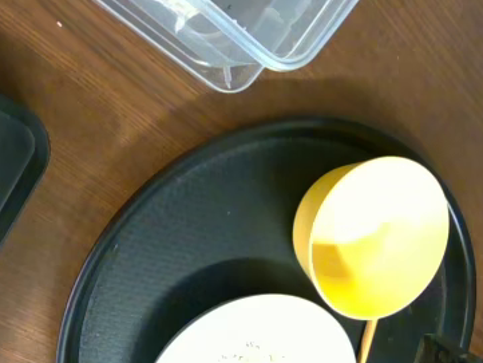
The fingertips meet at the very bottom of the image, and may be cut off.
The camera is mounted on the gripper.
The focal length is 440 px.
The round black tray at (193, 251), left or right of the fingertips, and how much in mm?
left: 10 mm
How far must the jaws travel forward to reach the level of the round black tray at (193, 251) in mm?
202 mm
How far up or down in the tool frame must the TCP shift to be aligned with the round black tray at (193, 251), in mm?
down: 97 mm
